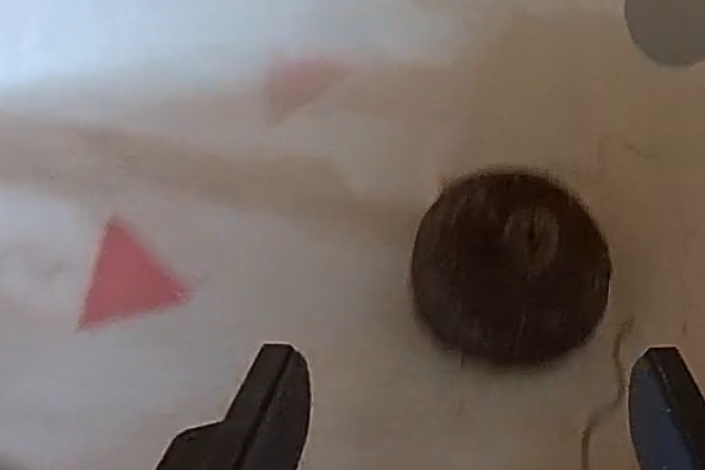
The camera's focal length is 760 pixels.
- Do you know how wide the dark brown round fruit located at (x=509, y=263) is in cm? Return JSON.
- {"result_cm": 4.1}
